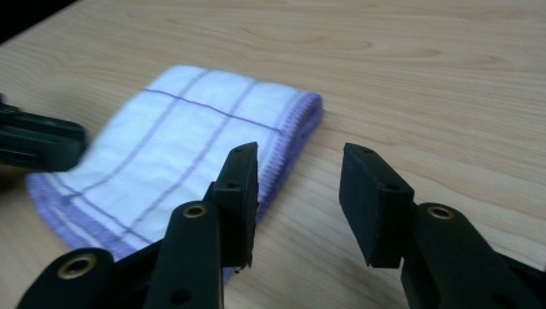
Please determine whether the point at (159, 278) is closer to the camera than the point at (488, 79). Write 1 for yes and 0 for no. 1
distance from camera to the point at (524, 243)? 0.115 meters
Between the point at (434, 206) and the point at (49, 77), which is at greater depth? The point at (49, 77)
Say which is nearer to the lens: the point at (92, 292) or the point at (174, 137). The point at (92, 292)
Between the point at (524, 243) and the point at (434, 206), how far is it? 0.080 meters
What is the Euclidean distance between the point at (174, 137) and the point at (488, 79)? 0.202 meters
